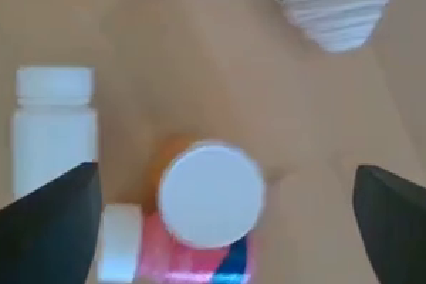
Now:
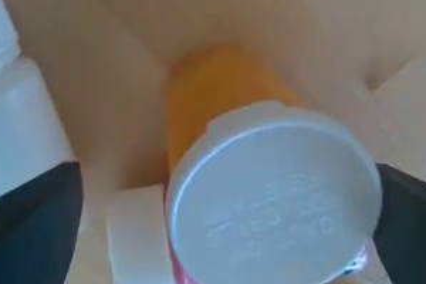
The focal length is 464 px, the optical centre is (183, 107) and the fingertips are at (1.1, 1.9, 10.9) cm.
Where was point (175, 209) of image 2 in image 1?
[165, 182]
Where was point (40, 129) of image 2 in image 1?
[90, 142]
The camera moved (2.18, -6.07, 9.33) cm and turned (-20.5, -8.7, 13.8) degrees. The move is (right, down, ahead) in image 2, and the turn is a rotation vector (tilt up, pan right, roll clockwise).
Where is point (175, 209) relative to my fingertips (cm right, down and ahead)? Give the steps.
Match in image 1: (165, 182)
Lens distortion: small
Corrected for the turn = (165, 182) rotated by (20.5, 8.7, -13.8) degrees = (234, 9)
Parallax in y = 9 - 209 = -200 px
Pixels from centre = 9 - 107 = -98 px
Depth = (focal length * move down - pixels from centre * move ahead) / parallax = (464 * (-6.07) - (-98) * 9.33) / (-200) = (-2816.48 - (-914.34)) / (-200) = -1902.14 / (-200) = 9.5 cm
Right of the camera = (x - centre x) * depth / focal length = (175 - 183) * 9.5 / 464 = -0.2 cm
Down from the camera = (y - centre y) * depth / focal length = (209 - 107) * 9.5 / 464 = 2.1 cm
From the fingertips = (right, down, depth) - fingertips = (-0.2, 2.1, 9.5) - (1.1, 1.9, 10.9) = (-1.3, 0.2, -1.4) cm
Is that point where the fingertips would close? yes
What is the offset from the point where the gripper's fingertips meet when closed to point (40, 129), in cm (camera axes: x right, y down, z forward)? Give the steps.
Match in image 1: (90, 142)
Lens distortion: small
Corrected for the turn = (90, 142) rotated by (20.5, 8.7, -13.8) degrees = (151, -12)
Parallax in y = -12 - 129 = -141 px
Pixels from centre = -12 - 107 = -119 px
Depth = (focal length * move down - pixels from centre * move ahead) / parallax = (464 * (-6.07) - (-119) * 9.33) / (-141) = (-2816.48 - (-1110.27)) / (-141) = -1706.21 / (-141) = 12.1 cm
Right of the camera = (x - centre x) * depth / focal length = (40 - 183) * 12.1 / 464 = -3.7 cm
Down from the camera = (y - centre y) * depth / focal length = (129 - 107) * 12.1 / 464 = 0.6 cm
From the fingertips = (right, down, depth) - fingertips = (-3.7, 0.6, 12.1) - (1.1, 1.9, 10.9) = (-4.8, -1.3, 1.2) cm
Is that point where the fingertips would close? no
